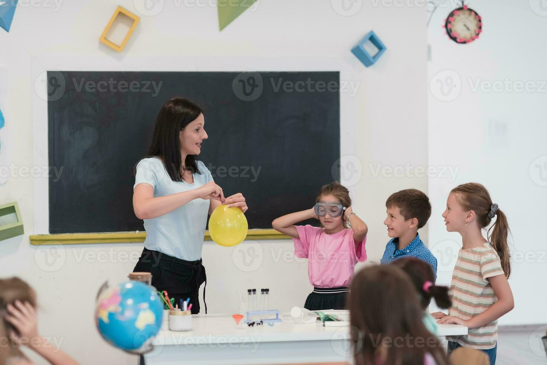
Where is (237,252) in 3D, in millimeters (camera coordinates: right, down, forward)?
(-209, 401, 5949)

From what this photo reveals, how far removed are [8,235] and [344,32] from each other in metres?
2.24

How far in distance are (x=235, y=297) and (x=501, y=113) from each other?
3490 millimetres

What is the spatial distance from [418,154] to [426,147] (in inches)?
2.8

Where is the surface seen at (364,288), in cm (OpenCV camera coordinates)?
(21, 25, 241)

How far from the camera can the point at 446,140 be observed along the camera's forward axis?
331 inches

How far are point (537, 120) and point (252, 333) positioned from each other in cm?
546

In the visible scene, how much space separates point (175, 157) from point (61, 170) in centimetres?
121

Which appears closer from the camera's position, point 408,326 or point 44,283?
point 408,326

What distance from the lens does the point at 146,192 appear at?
14.5 ft

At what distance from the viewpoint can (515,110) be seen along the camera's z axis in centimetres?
849

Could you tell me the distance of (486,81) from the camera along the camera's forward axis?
8391 mm

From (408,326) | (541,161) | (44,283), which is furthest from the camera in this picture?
(541,161)

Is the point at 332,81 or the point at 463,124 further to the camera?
the point at 463,124

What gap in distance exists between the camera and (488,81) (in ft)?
27.6

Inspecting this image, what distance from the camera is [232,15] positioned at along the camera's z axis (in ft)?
19.4

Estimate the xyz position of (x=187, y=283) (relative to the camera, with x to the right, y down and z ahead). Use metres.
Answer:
(-0.39, 0.46, 4.69)

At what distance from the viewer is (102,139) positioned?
5773 mm

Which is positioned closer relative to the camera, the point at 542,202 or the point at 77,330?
the point at 77,330

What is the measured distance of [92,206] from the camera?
577cm

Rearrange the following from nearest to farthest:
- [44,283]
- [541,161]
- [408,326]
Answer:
[408,326]
[44,283]
[541,161]

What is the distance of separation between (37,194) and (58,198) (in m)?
0.11

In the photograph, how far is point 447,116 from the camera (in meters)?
8.41
